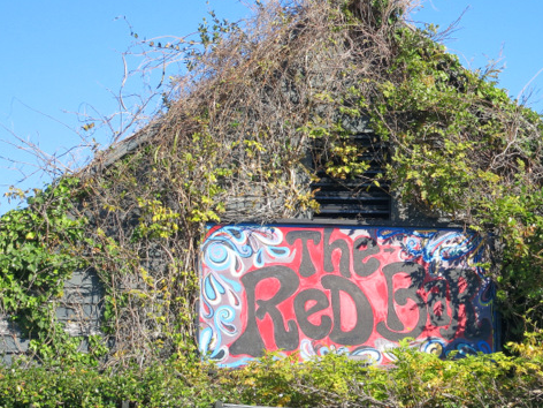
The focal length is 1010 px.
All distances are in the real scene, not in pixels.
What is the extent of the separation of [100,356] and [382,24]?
531cm

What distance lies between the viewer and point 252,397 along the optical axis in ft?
31.5

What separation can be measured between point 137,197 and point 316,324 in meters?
2.47

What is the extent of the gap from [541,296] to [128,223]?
4.70 m

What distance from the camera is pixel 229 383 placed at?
10228mm

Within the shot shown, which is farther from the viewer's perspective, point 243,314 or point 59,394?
point 243,314

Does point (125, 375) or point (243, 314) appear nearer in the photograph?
point (125, 375)

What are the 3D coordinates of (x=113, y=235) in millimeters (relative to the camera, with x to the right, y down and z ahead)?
(-1774, 356, 11477)

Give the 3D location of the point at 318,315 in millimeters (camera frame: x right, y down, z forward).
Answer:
(525, 1252, 11357)

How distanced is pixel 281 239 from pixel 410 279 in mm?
1554

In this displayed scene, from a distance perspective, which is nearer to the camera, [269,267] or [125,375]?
[125,375]

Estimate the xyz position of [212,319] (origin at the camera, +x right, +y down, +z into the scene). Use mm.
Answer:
(-656, 1285, 11260)

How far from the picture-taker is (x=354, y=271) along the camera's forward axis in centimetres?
1153

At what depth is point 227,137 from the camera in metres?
12.0

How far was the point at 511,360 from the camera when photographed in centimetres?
951

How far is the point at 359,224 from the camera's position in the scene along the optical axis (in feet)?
38.4

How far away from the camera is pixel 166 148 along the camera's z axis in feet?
38.3

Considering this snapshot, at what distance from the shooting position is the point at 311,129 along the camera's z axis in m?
11.9

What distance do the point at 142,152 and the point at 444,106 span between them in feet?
11.7

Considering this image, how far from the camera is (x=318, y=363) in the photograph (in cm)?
961

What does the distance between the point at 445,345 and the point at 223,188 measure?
122 inches
